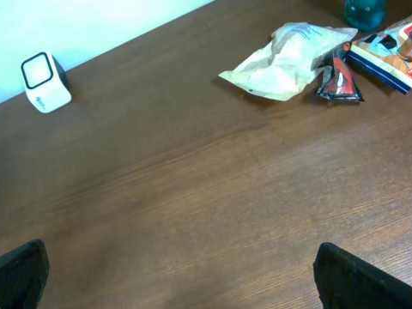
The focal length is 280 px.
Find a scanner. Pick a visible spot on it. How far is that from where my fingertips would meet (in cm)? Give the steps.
Where the fingertips would meet: pixel (179, 256), depth ~ 9.5 cm
Scanner: pixel (46, 83), depth ~ 65.0 cm
Ahead = object depth - fingertip depth = 65.0 - 9.5 = 55.5 cm
Right of the fingertips ~ -31.5 cm
Down from the fingertips ~ -19.9 cm
Straight-line distance = sqrt(ahead**2 + right**2 + down**2) = sqrt(55.5**2 + (-31.5)**2 + (-19.9)**2) = 66.8 cm
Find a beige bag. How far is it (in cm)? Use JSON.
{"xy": [285, 63], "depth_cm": 50.9}
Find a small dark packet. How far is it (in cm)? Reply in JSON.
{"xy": [337, 81], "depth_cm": 46.3}
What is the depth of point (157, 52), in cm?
69.0
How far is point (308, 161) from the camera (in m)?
0.435
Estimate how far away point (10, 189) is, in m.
0.599
